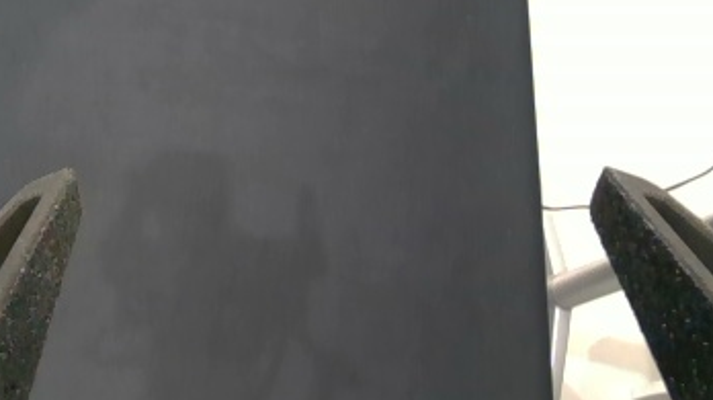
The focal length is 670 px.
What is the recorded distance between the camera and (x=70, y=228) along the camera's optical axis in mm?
115

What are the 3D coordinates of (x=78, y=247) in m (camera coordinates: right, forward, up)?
(-0.162, 0.370, -0.027)

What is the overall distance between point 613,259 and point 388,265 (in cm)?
31.2

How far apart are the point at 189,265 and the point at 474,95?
0.25 metres

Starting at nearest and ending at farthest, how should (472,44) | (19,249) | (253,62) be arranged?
(19,249)
(253,62)
(472,44)

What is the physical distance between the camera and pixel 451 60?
514 mm

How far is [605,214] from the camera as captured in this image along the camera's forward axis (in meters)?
0.13

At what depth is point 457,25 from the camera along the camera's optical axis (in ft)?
1.73

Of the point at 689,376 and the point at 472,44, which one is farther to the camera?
the point at 472,44

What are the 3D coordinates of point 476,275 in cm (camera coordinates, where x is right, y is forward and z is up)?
(7.7, 45.2, -5.0)

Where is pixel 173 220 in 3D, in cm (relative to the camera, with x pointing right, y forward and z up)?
(-11.2, 39.6, -1.2)

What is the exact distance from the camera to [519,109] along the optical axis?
1.695 ft

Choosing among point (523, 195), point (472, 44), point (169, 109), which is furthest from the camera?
point (472, 44)

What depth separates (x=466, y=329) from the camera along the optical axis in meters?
0.43

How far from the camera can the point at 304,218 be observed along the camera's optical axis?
42.5 centimetres

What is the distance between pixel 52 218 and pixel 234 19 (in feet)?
1.26

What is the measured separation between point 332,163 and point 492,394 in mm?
179

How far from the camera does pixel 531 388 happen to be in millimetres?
434

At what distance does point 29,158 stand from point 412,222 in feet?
0.81

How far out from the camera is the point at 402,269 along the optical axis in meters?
0.44

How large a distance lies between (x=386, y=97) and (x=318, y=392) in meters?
0.21

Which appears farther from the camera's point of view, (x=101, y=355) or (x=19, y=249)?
(x=101, y=355)

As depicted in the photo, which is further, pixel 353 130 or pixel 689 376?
pixel 353 130
